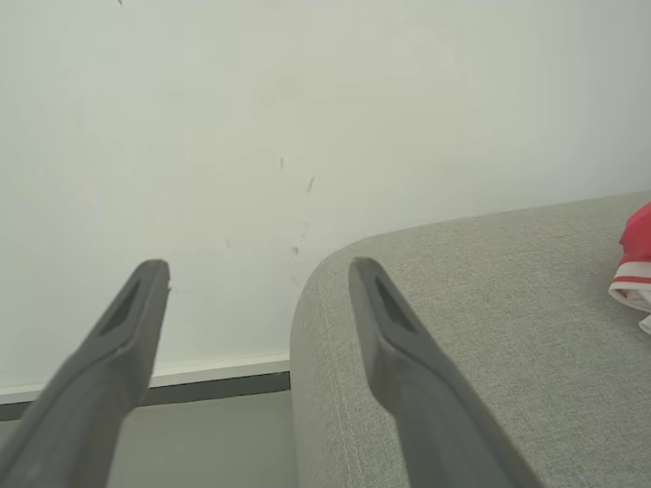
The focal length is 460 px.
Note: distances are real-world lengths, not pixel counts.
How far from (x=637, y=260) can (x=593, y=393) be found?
0.290 feet

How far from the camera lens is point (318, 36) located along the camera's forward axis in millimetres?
525

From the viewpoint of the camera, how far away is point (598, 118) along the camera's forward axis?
1.930 ft

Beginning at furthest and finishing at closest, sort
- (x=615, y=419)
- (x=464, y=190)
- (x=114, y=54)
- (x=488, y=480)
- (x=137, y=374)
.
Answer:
(x=464, y=190) > (x=114, y=54) > (x=615, y=419) > (x=137, y=374) > (x=488, y=480)

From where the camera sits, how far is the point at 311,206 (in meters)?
0.607

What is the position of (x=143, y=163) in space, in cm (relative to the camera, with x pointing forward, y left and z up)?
(56.5, 23.2, 10.4)

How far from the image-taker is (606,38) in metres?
0.551

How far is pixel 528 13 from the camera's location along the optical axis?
1.749 feet

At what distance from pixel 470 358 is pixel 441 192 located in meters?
0.351

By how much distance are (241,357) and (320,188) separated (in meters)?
0.295

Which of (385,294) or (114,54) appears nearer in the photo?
(385,294)

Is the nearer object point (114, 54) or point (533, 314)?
point (533, 314)

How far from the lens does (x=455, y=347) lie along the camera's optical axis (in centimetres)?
30.8

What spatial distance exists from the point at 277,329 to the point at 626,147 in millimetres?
517

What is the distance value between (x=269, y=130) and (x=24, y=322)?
1.558 feet

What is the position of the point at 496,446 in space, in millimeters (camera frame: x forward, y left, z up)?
(66, -24, -29)

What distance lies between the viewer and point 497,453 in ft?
0.214

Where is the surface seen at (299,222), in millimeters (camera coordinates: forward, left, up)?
(615, 36, 29)

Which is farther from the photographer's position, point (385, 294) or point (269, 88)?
point (269, 88)

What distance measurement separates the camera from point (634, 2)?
53.7 centimetres

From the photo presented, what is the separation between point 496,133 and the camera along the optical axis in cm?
58.7

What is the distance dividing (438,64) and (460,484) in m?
0.553

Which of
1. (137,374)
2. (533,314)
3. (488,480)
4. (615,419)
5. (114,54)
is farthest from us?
(114,54)
